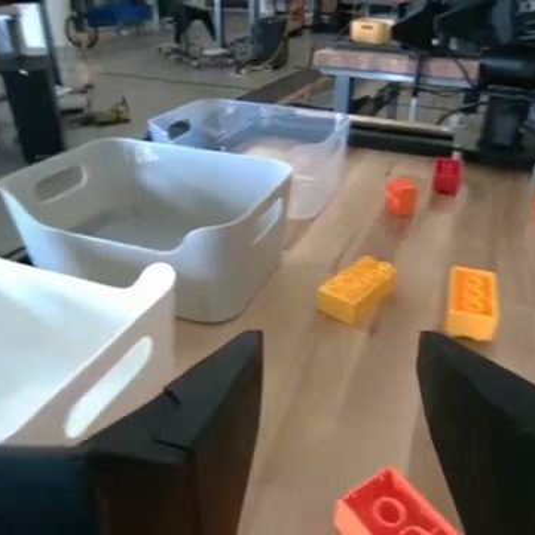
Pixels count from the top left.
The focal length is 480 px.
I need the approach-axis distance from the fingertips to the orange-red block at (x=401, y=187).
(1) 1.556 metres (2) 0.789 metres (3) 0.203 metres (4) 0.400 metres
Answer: (4) 0.400 metres
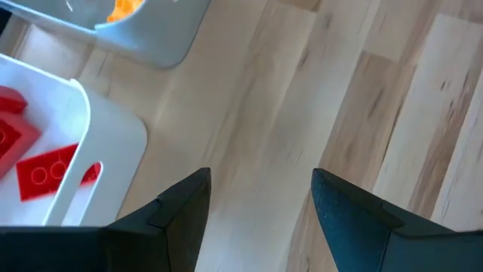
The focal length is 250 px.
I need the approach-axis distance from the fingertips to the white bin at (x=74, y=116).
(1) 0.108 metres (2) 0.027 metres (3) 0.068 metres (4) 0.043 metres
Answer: (1) 0.108 metres
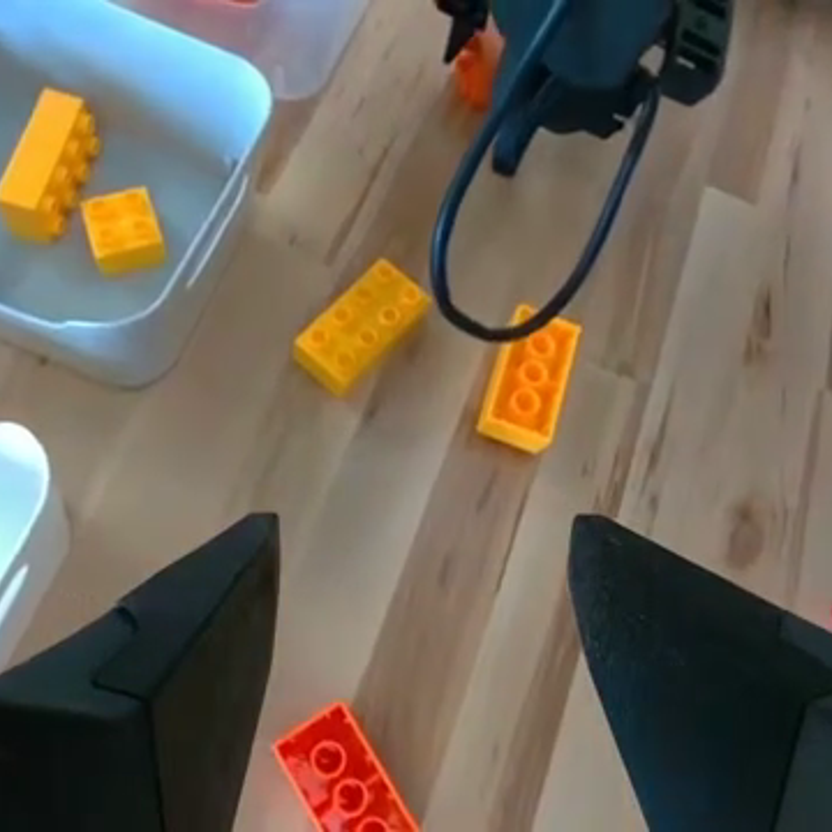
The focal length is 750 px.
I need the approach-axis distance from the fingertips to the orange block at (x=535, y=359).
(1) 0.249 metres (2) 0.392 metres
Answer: (1) 0.249 metres
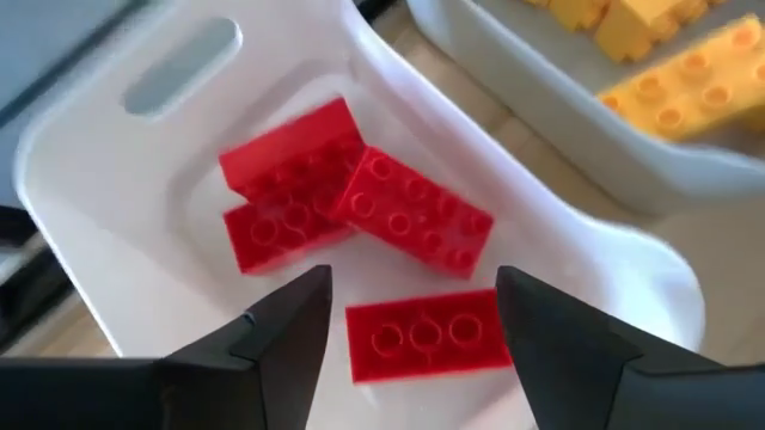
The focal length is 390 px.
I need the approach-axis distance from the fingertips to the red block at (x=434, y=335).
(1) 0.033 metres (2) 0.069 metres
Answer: (1) 0.033 metres
